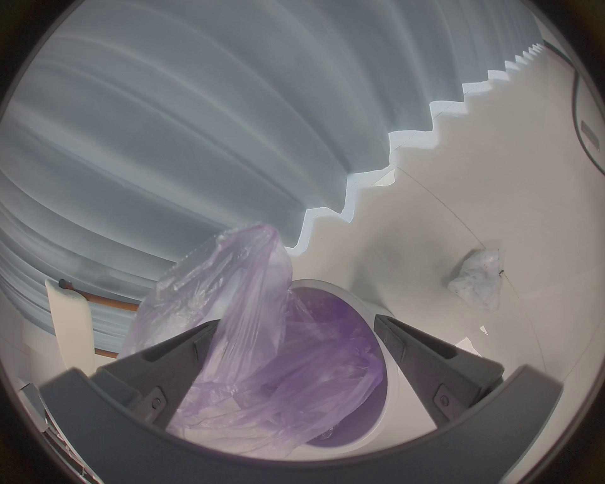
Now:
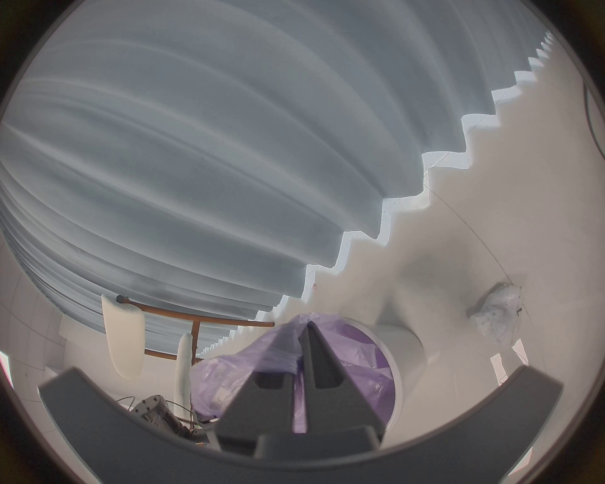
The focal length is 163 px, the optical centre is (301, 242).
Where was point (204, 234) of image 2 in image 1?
[152, 205]
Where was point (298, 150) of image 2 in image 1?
[263, 104]
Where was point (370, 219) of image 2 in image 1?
[335, 193]
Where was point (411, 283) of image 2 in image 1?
[379, 257]
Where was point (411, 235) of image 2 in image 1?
[378, 209]
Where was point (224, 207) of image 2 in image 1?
[175, 166]
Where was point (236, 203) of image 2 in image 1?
[189, 163]
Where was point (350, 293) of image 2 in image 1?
[314, 273]
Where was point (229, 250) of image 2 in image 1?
[179, 225]
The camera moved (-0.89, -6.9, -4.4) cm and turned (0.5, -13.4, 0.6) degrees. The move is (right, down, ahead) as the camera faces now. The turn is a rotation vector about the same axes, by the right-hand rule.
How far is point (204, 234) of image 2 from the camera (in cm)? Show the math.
In image 1: (152, 205)
Lens distortion: too large to triangulate
Depth by eye ≈ 46.9 cm
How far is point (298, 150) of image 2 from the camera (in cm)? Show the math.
In image 1: (263, 104)
Lens distortion: too large to triangulate
Depth by eye ≈ 29.6 cm
